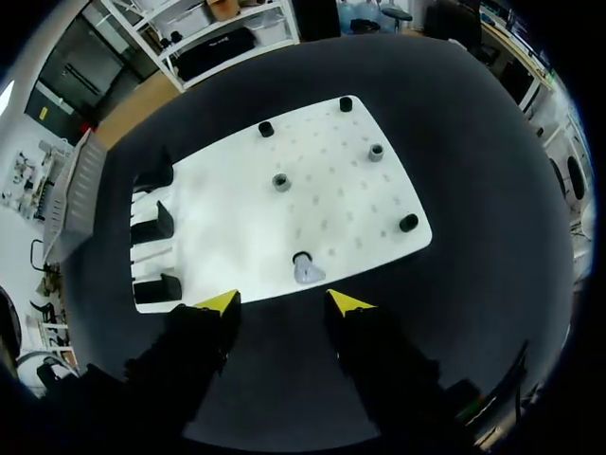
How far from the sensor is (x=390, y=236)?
0.13 m

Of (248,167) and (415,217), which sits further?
(248,167)

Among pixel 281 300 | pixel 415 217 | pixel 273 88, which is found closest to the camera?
pixel 415 217

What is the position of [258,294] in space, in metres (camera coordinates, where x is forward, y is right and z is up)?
(0.142, -0.023, -0.055)

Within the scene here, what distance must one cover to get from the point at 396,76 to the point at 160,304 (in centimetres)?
37.2

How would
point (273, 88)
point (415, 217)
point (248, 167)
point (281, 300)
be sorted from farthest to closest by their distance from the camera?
1. point (273, 88)
2. point (248, 167)
3. point (281, 300)
4. point (415, 217)

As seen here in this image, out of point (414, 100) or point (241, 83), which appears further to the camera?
point (241, 83)

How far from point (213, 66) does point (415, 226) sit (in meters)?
2.01

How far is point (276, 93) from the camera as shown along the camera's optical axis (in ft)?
0.66

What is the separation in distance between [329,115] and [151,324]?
28.9cm

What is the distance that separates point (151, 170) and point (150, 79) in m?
3.78

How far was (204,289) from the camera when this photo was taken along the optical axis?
151mm

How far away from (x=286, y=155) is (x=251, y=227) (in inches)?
2.67

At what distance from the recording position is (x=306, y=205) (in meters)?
0.15

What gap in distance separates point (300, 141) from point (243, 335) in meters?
0.17

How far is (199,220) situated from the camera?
0.17m

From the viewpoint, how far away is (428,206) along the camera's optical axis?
0.440 ft

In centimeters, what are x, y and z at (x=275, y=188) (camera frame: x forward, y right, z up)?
(16.0, -1.2, 2.7)

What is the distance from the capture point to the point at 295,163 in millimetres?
162

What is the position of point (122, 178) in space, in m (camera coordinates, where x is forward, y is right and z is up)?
(0.241, -0.277, 0.070)

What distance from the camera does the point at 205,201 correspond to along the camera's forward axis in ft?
0.57

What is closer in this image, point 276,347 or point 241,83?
point 276,347

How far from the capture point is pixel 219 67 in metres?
1.34
